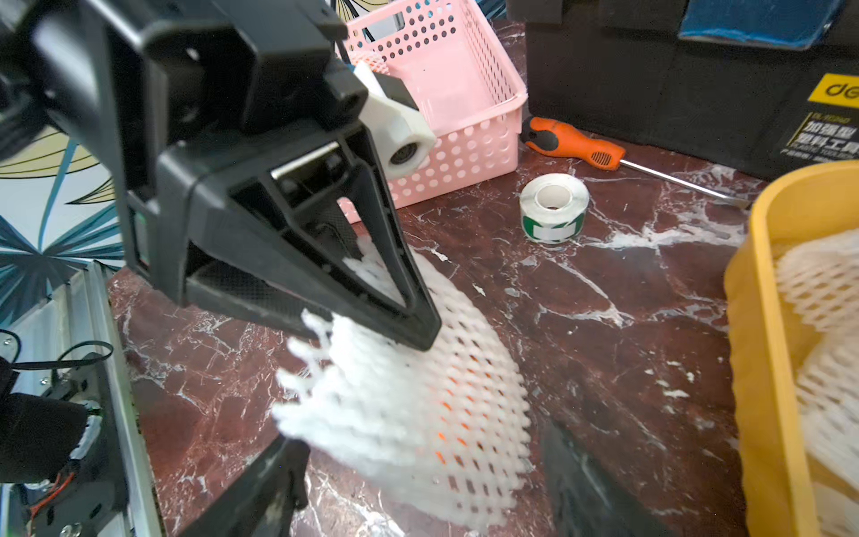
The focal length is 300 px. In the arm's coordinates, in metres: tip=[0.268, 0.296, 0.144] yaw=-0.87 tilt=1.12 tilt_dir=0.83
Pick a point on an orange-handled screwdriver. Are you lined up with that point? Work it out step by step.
Orange-handled screwdriver: pixel (550, 137)
Going straight down, the gripper lands at: (425, 437)
Error right in the image ~ 0.103 m
Error up in the image ~ 0.256 m
Image right, in the arm's axes = (cos(yaw), sin(yaw)) = (cos(-0.87), sin(-0.87)) = (0.645, -0.764)
Image up, in the arm's axes = (-sin(yaw), cos(yaw)) = (0.764, 0.645)
Move = error right * image right + error up * image up = 0.103 * (0.645, -0.764) + 0.256 * (0.764, 0.645) = (0.262, 0.086) m
Target = tip + move = (0.268, 0.296) + (0.262, 0.086) = (0.530, 0.382) m
Length of the move = sqrt(0.262**2 + 0.086**2) = 0.276 m
Lined up (within 0.02 m)? 0.276 >= 0.02, so no
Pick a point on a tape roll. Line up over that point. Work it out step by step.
Tape roll: pixel (553, 198)
Going straight down, the gripper lands at: (425, 437)
Error right in the image ~ 0.089 m
Error up in the image ~ 0.185 m
Image right, in the arm's axes = (cos(yaw), sin(yaw)) = (cos(-0.87), sin(-0.87)) = (0.645, -0.764)
Image up, in the arm's axes = (-sin(yaw), cos(yaw)) = (0.764, 0.645)
Move = error right * image right + error up * image up = 0.089 * (0.645, -0.764) + 0.185 * (0.764, 0.645) = (0.199, 0.051) m
Target = tip + move = (0.268, 0.296) + (0.199, 0.051) = (0.467, 0.347) m
Length of the move = sqrt(0.199**2 + 0.051**2) = 0.205 m
Already lined up (within 0.02 m)? 0.205 >= 0.02, so no
